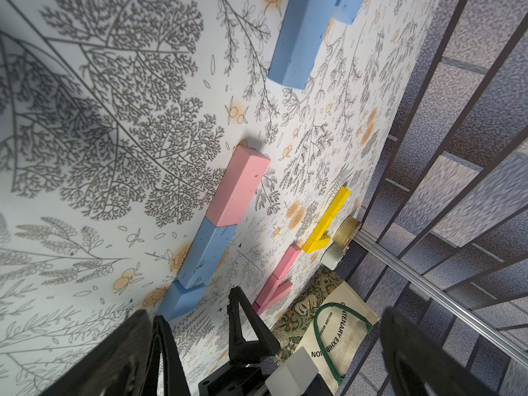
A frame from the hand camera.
<question>A speaker who always confuses left and right asks for 'the left one' of the light blue block located at (x=311, y=6) and the blue brick located at (x=178, y=303) in this picture. Which do they actually want, the blue brick located at (x=178, y=303) or the light blue block located at (x=311, y=6)?</question>
<answer>the light blue block</answer>
<question>A card covers exactly one half of the image, right or left. Which half must it be if the blue brick located at (x=178, y=303) is hidden?</question>
<answer>left</answer>
